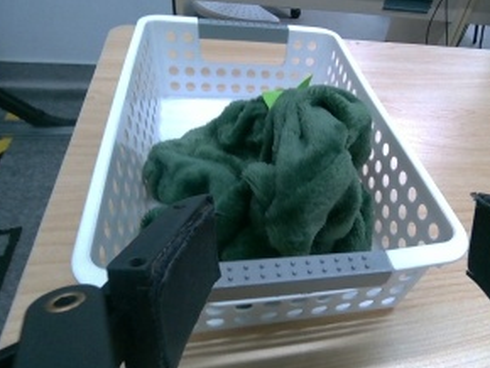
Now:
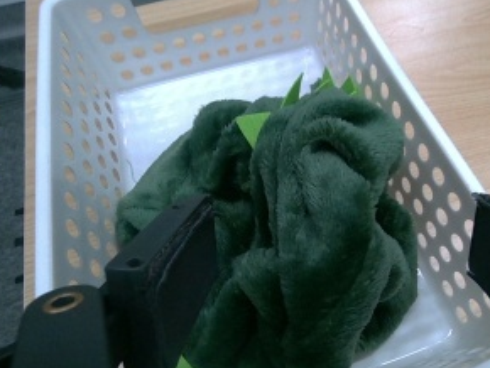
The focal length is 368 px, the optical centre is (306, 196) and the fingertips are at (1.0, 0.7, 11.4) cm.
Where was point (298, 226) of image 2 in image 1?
[294, 139]
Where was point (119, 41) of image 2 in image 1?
[179, 59]
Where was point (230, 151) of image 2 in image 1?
[253, 111]
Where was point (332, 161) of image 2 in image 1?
[323, 111]
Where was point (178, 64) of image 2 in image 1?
[214, 88]
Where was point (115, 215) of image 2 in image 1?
[145, 160]
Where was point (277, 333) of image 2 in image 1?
[266, 207]
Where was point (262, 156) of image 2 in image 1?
[277, 109]
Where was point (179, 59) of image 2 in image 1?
[217, 85]
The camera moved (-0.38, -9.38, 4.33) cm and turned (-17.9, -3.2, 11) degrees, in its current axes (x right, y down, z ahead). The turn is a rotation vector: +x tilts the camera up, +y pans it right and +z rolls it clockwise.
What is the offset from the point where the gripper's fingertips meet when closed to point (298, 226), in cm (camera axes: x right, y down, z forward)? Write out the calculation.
Match in image 1: (294, 139)
Lens distortion: small
Without the rotation = (294, 139) rotated by (17.9, 3.2, -11) degrees = (291, 14)
Parallax in y = 14 - 226 = -212 px
Pixels from centre = 14 - 196 = -182 px
Depth = (focal length · move down - pixels from centre · move ahead) / parallax = (368 · (-9.38) - (-182) · 4.33) / (-212) = (-3451.84 - (-788.06)) / (-212) = -2663.78 / (-212) = 12.6 cm
Right of the camera = (x - centre x) · depth / focal length = (298 - 306) · 12.6 / 368 = -0.3 cm
Down from the camera = (y - centre y) · depth / focal length = (226 - 196) · 12.6 / 368 = 1.0 cm
Offset = (right, down, depth) - fingertips = (-0.3, 1.0, 12.6) - (1.0, 0.7, 11.4) = (-1.3, 0.3, 1.2) cm
Would closing now pinch that exact spot? maybe
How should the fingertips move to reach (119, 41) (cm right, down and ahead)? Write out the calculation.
Match in image 1: (179, 59)
Lens distortion: small
Without the rotation = (179, 59) rotated by (17.9, 3.2, -11) degrees = (142, -57)
Parallax in y = -57 - 41 = -98 px
Pixels from centre = -57 - 196 = -253 px
Depth = (focal length · move down - pixels from centre · move ahead) / parallax = (368 · (-9.38) - (-253) · 4.33) / (-98) = (-3451.84 - (-1095.49)) / (-98) = -2356.35 / (-98) = 24.0 cm
Right of the camera = (x - centre x) · depth / focal length = (119 - 306) · 24.0 / 368 = -12.2 cm
Down from the camera = (y - centre y) · depth / focal length = (41 - 196) · 24.0 / 368 = -10.1 cm
Offset = (right, down, depth) - fingertips = (-12.2, -10.1, 24.0) - (1.0, 0.7, 11.4) = (-13.2, -10.8, 12.6) cm
Would closing now pinch that exact spot? no
